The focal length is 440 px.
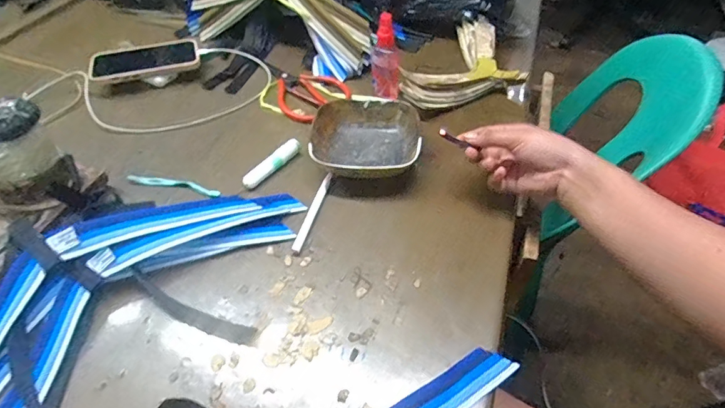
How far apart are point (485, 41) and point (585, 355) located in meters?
0.84

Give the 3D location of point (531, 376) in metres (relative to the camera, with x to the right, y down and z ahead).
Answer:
(0.424, 0.431, 1.083)

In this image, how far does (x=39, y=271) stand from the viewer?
407 millimetres

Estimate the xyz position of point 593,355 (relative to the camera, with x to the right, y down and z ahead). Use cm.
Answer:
(58.3, 38.1, 108.6)

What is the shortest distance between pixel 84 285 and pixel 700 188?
1448 mm

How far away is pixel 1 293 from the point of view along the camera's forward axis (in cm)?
40.0

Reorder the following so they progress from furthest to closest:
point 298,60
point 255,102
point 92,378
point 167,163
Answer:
1. point 298,60
2. point 255,102
3. point 167,163
4. point 92,378

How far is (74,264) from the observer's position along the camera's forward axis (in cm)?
41.0

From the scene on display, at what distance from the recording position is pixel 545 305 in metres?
1.19

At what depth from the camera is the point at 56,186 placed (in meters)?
0.46

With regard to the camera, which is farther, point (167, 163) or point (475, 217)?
point (167, 163)

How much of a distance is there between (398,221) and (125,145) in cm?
36.7

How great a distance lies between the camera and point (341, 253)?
448mm

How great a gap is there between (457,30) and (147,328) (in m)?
0.63

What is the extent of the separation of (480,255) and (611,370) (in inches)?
34.34

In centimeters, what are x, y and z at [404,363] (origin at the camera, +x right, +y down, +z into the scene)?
(3.6, 13.5, 36.9)

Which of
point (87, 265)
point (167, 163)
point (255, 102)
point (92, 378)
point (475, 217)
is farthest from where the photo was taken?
point (255, 102)

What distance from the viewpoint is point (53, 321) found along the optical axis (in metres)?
0.39

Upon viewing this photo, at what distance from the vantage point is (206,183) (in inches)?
20.51

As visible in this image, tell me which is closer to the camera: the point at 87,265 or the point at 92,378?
the point at 92,378

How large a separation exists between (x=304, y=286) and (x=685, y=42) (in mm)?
630

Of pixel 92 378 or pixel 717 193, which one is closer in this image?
pixel 92 378

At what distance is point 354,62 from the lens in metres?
0.65
